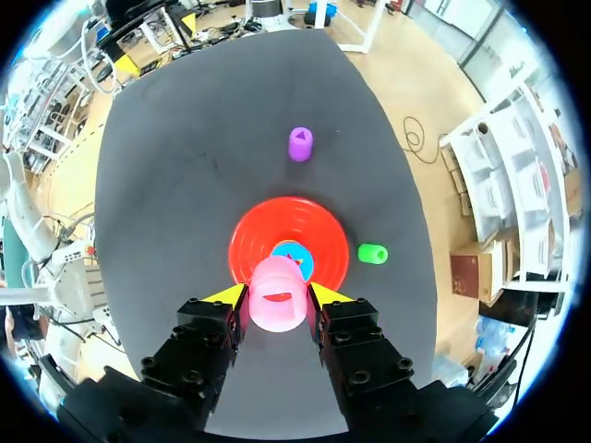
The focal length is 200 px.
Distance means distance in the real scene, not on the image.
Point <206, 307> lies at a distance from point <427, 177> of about 144 cm.
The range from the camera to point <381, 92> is 114 cm.
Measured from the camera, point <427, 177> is 106 cm away.
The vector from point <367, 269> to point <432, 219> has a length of 114 cm.
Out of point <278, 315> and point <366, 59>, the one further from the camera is point <366, 59>.
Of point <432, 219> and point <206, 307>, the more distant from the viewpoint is point <432, 219>.
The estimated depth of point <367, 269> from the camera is 28 cm.
